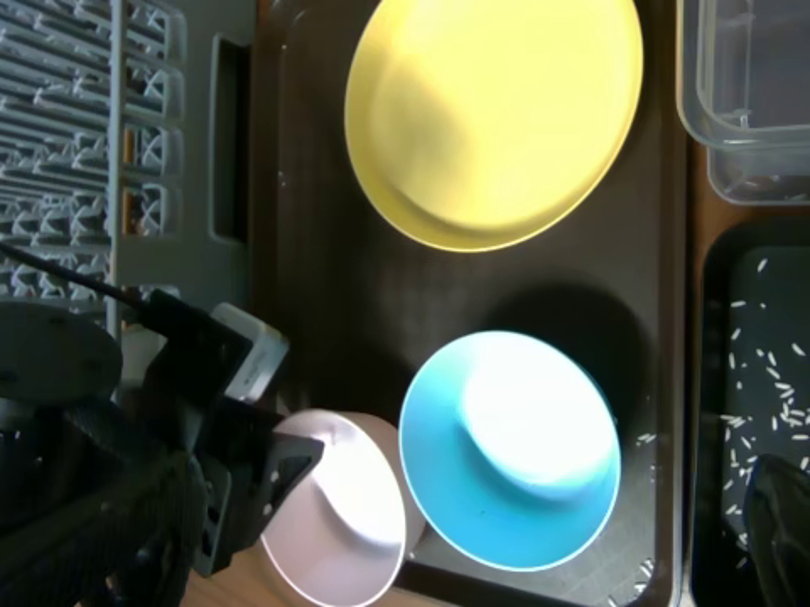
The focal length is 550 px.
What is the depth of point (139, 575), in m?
0.078
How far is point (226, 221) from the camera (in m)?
0.408
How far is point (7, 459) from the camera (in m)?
0.184
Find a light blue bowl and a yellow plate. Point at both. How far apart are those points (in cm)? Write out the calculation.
Light blue bowl: pixel (512, 469), depth ≈ 32.1 cm
Yellow plate: pixel (493, 93), depth ≈ 32.5 cm
Offset across the image ≈ 22.2 cm
Depth offset = 32.5 - 32.1 = 0.4 cm
Total distance = sqrt(offset across the image^2 + depth offset^2) = sqrt(22.2^2 + 0.4^2) = 22.2 cm
